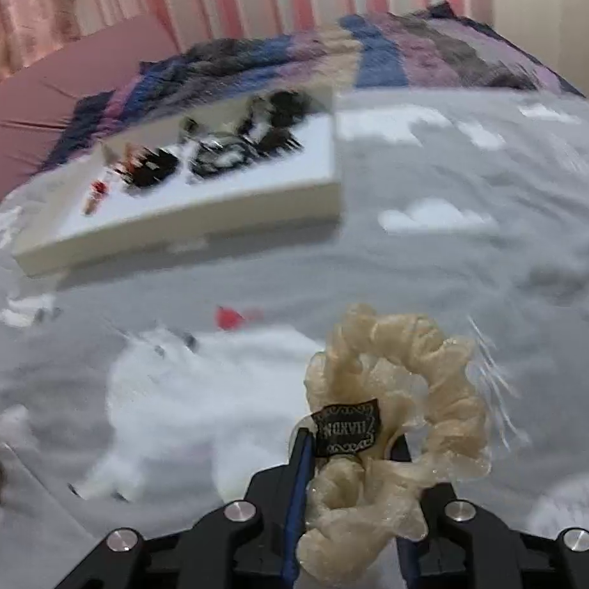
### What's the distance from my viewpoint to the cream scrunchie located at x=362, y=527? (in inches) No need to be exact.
Roughly 3 in from the viewpoint.

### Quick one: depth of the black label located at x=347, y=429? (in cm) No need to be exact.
That's 11 cm.

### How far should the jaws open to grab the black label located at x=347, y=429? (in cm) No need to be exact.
My estimate is 2 cm.

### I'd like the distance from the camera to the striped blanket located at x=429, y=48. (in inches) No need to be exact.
About 49 in from the camera.

